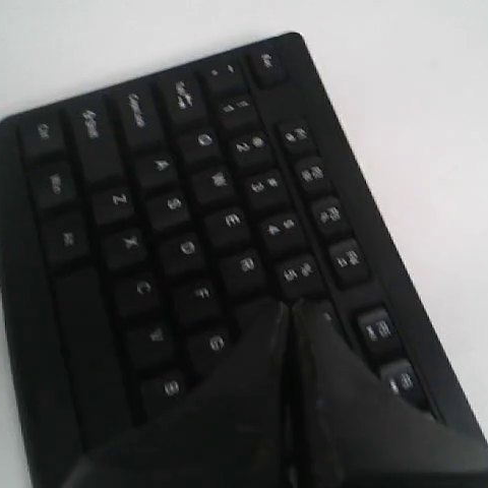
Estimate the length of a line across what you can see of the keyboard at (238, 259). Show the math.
Actual size ≈ 15.0 cm
Edge pixels: (2, 297), (388, 236)
Size in the image = √((388 − 2)² + (297 − 236)²) = 391 px
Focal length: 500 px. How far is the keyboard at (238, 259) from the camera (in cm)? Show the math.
Distance = focal length × actual size / size in the image = 500 × 15.0 / 391 = 19.2 cm
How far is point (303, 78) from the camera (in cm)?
21.8
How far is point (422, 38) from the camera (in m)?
0.249
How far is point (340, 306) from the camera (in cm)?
18.7
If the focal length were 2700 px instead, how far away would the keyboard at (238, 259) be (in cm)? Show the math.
Distance = focal length × actual size / size in the image = 2700 × 15.0 / 391 = 103.6 cm
